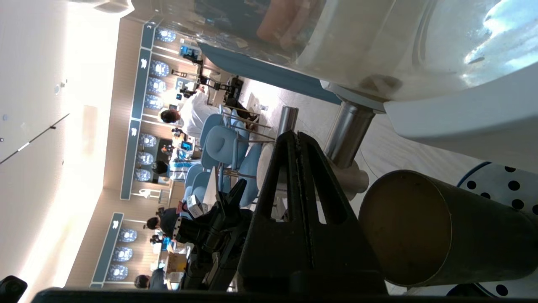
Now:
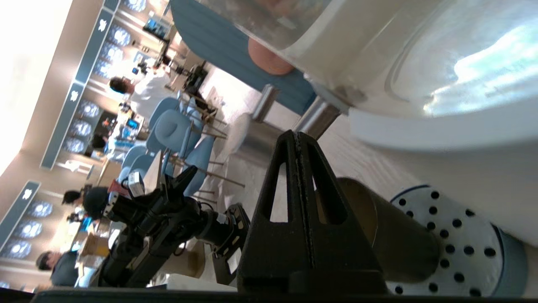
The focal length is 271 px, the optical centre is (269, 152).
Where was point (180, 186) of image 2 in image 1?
[234, 201]
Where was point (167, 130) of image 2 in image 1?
[217, 145]
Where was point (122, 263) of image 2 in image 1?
[198, 279]
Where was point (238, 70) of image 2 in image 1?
[268, 75]
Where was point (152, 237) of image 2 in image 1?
[219, 252]
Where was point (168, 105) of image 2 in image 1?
[213, 122]
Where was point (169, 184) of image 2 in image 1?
[224, 200]
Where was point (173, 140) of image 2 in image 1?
[224, 154]
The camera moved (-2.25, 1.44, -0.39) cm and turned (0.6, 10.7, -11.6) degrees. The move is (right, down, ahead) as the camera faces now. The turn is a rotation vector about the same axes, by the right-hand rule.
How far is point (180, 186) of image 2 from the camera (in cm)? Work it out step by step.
Same point in image 1: (234, 201)
Lens distortion: small
With the camera's turn undone = (234, 201) rotated by (-0.6, -10.7, 11.6) degrees = (171, 193)
Parallax in x = 171 - 180 = -9 px, too small to triangulate
Estimated depth ~ 68.9 cm
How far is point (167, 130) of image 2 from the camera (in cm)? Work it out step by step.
Same point in image 1: (217, 145)
Lens distortion: small
With the camera's turn undone = (217, 145) rotated by (-0.6, -10.7, 11.6) degrees = (165, 131)
Parallax in x = 165 - 167 = -2 px, too small to triangulate
Estimated depth ~ 280.6 cm
